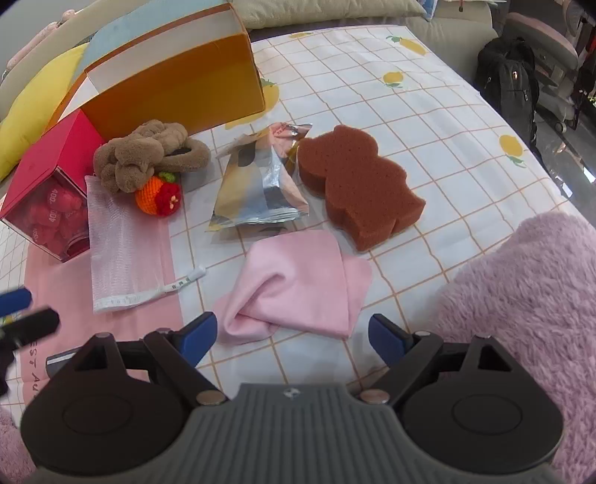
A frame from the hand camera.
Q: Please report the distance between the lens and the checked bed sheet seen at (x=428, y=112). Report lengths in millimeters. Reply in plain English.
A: About 289 millimeters from the camera.
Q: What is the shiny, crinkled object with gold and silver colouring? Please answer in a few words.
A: A foil packet
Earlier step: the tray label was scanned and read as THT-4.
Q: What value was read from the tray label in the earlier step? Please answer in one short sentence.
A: The tray label was read as THT-4.
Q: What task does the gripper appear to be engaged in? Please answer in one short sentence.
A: The gripper appears to be handling or folding a pink cloth on a covered surface.
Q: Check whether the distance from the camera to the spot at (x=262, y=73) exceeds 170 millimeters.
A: yep
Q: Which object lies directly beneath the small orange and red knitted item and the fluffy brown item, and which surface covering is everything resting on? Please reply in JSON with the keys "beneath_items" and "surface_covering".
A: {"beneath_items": "white mesh pouch", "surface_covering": "white cloth with a grid pattern"}
